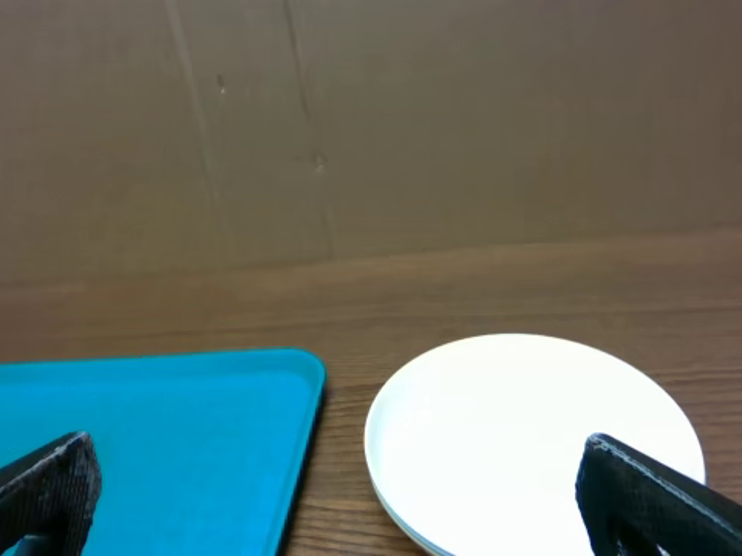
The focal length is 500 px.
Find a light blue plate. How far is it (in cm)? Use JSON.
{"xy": [197, 419], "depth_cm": 40.7}
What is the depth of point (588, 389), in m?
0.337
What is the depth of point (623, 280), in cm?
48.4
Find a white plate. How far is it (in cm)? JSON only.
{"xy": [486, 414], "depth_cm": 34.6}
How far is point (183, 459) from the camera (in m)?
0.369
